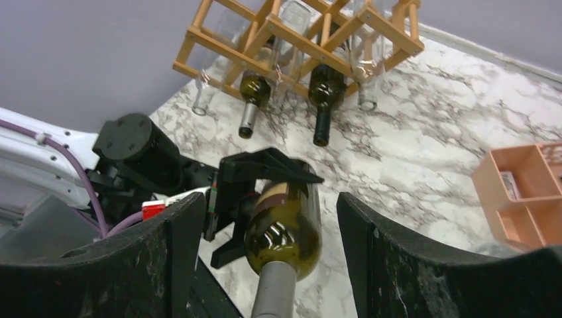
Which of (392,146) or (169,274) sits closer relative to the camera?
(169,274)

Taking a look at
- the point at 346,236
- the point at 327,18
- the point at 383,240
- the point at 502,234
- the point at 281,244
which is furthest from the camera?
the point at 327,18

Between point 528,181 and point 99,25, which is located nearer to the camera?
point 528,181

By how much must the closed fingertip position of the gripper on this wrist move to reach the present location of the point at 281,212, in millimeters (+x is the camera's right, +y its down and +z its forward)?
(5, 27, 108)

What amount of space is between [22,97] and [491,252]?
2.859 feet

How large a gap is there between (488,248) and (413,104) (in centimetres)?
35.3

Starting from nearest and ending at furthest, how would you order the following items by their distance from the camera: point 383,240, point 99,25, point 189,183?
point 383,240, point 189,183, point 99,25

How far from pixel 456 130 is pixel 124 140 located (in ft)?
1.837

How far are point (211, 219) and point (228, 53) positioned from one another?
1.163 ft

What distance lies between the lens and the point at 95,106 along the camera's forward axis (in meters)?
0.717

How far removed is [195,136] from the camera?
0.707 meters

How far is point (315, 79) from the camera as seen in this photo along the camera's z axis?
0.561 metres

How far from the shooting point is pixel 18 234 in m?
0.699

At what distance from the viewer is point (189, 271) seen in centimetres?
12.3

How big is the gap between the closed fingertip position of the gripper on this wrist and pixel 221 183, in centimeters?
14.7

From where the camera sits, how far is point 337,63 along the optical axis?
50.8 centimetres

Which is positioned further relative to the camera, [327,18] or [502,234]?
[327,18]

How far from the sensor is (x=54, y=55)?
1.973ft

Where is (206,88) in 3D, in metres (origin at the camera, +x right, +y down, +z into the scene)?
(-0.149, -0.141, 0.561)

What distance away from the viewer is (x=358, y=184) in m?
0.546

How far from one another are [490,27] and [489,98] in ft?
0.525

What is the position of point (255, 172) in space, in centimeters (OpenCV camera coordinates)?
(-2.8, 1.2, 29.9)

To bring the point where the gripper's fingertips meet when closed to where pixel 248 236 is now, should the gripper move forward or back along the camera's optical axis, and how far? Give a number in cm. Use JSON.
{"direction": "forward", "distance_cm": 10.8}

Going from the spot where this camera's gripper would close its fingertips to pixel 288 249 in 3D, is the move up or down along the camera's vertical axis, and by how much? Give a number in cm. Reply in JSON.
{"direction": "down", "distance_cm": 5.4}

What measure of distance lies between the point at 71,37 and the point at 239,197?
0.571 metres

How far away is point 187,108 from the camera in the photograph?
76.1 centimetres

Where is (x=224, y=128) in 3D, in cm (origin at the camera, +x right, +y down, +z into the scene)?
(-13.9, -7.9, 69.5)
